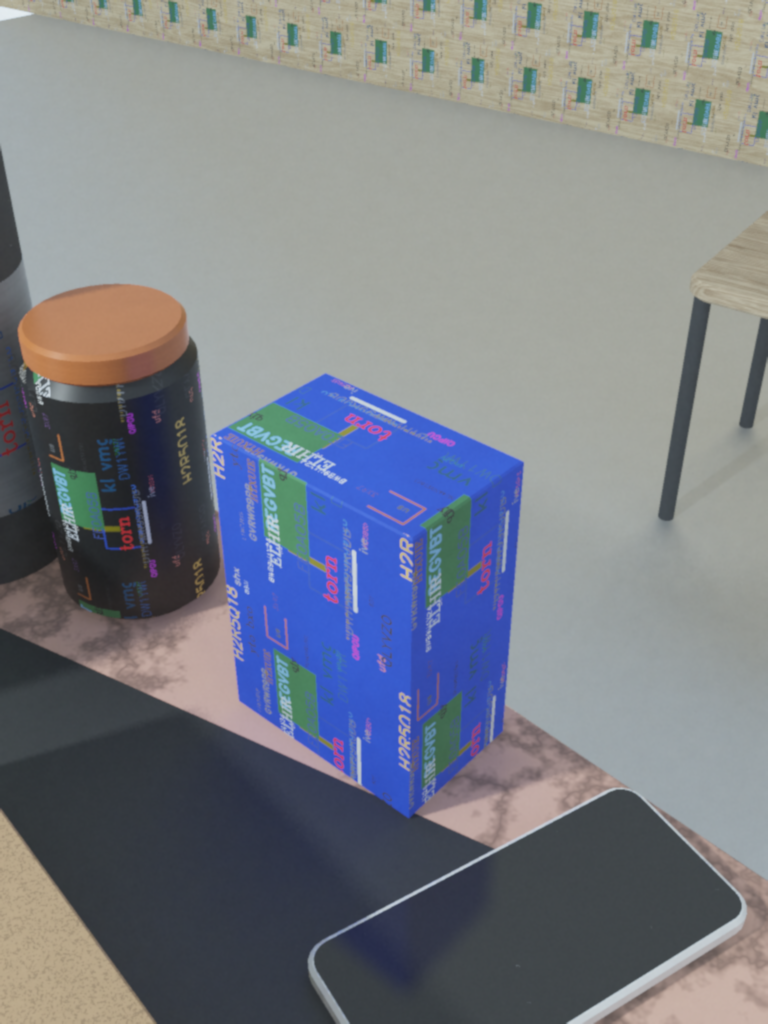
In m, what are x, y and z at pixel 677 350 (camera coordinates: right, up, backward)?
(0.653, 0.359, -2.619)

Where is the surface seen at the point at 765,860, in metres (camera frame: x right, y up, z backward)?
(0.490, -0.448, -1.514)

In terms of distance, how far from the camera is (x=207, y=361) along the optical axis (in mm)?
2587

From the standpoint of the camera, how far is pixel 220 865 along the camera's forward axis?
1.501 ft

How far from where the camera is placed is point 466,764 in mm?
497

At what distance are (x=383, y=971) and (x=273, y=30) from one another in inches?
175.07

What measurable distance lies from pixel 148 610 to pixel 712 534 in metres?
1.66

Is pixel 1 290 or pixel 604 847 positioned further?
pixel 1 290

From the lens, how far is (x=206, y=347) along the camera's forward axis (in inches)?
103.90

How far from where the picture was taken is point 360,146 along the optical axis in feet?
12.17

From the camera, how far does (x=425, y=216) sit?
10.653 ft

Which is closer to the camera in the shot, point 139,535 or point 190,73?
point 139,535

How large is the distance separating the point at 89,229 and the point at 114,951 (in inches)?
117.66

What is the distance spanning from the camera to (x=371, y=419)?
0.45 metres

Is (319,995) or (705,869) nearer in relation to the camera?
(319,995)

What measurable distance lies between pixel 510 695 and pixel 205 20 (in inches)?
143.71

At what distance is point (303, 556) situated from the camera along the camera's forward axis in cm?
44.0
